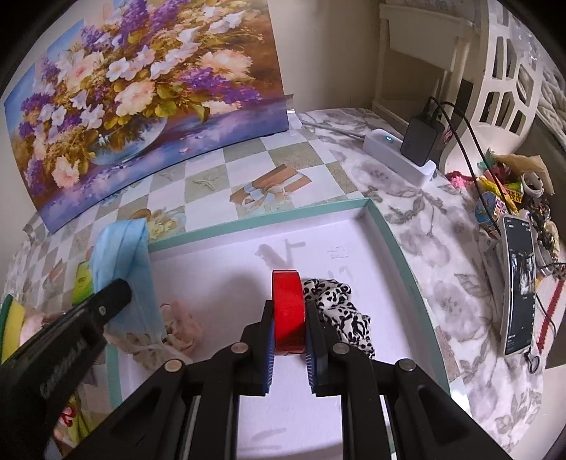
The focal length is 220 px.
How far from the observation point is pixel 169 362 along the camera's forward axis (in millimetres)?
66

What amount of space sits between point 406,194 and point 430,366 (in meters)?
0.215

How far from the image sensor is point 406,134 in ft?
0.753

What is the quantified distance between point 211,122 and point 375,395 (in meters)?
0.383

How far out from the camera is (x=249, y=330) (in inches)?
3.73

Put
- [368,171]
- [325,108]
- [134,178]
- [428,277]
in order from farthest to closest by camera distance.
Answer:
[325,108], [134,178], [368,171], [428,277]

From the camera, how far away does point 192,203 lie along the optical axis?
265mm

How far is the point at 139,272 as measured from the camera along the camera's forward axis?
0.424 feet

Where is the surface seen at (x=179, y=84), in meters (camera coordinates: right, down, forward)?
(-0.168, -0.258, 0.237)

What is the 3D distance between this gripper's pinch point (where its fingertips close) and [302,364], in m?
0.069

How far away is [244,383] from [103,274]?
0.408ft

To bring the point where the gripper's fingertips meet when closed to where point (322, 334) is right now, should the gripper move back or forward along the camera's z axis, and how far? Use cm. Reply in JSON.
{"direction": "back", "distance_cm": 3.9}

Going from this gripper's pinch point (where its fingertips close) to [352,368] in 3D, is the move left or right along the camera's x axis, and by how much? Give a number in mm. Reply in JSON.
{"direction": "right", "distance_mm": 22}

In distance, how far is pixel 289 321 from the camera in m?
0.102

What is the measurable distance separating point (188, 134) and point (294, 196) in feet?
0.710

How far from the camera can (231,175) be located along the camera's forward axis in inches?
11.31

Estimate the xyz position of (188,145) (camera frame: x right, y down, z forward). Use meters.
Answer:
(-0.166, -0.174, 0.309)

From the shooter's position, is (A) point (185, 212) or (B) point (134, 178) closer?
(A) point (185, 212)

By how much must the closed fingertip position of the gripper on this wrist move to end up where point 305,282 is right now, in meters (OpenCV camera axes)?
(0.015, -0.009, 0.053)

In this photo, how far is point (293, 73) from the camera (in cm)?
33.1

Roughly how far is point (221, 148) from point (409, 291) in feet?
1.124

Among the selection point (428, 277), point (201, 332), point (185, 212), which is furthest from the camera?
point (185, 212)

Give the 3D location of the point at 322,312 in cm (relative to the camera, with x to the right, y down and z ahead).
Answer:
(2.5, 4.6, 14.9)

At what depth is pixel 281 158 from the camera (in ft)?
0.980

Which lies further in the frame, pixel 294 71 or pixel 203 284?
pixel 294 71

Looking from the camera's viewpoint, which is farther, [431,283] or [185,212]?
[185,212]

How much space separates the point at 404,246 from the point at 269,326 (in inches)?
7.43
